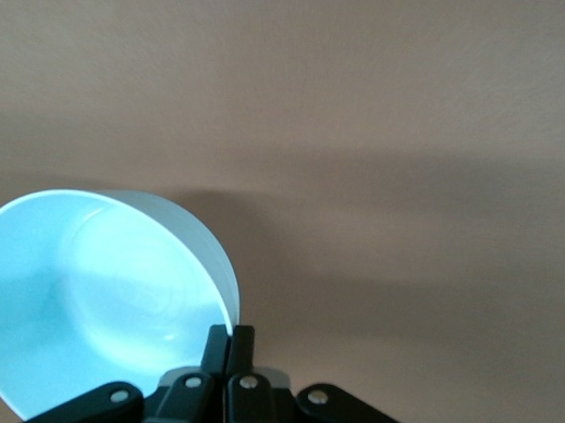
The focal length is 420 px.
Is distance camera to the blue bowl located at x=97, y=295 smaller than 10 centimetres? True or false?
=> false
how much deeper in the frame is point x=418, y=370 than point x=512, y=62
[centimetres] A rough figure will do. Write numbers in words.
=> four centimetres
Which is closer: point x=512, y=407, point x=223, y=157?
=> point x=223, y=157
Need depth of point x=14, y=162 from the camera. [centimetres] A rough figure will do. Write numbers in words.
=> twenty-three centimetres
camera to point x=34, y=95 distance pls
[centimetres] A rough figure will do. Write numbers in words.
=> twenty-two centimetres
